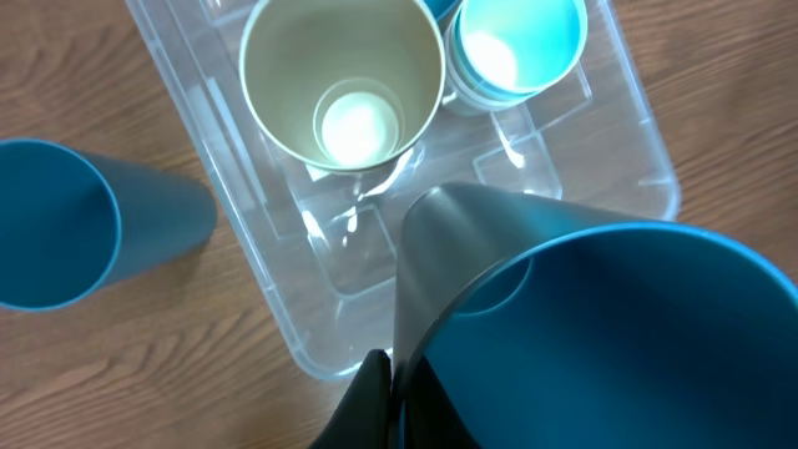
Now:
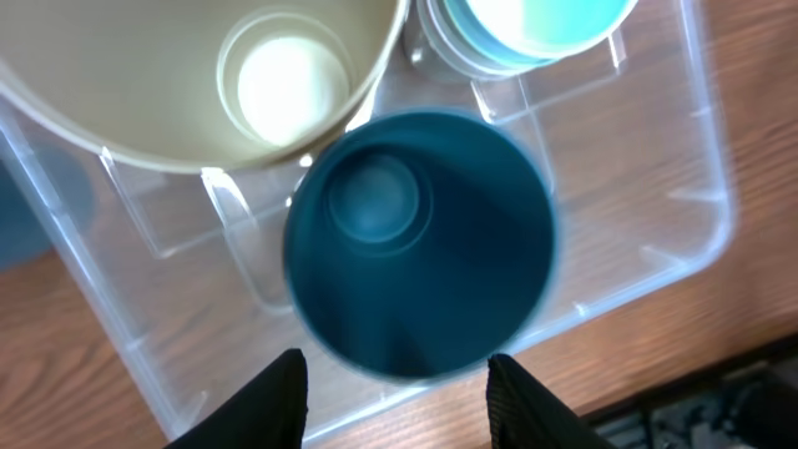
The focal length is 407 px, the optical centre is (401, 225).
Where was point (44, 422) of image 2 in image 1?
[177, 384]
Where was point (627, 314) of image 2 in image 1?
hidden
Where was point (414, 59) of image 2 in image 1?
[444, 102]
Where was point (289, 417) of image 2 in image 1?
on the gripper
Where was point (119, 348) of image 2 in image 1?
[266, 288]
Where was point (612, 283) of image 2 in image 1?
hidden
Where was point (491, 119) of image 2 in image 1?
[508, 140]
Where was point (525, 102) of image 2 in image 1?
[531, 127]
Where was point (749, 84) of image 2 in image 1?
[723, 101]
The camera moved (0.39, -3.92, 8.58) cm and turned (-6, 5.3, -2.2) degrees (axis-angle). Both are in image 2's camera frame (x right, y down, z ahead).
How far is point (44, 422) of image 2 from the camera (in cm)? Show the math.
In image 1: (177, 384)
Lens distortion: small
With the camera's turn undone = (177, 384) rotated by (6, -5.3, 2.2) degrees = (129, 335)
Disparity in y = 335 - 422 = -87 px
Pixels from centre = 335 - 225 = 110 px
Depth = (focal length * move down - pixels from centre * move ahead) / disparity = (407 * (-3.92) - 110 * 8.58) / (-87) = (-1595.44 - 943.8) / (-87) = -2539.24 / (-87) = 29.2 cm
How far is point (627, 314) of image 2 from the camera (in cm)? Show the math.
In image 1: hidden, so can't triangulate
Depth by eye: about 35.1 cm
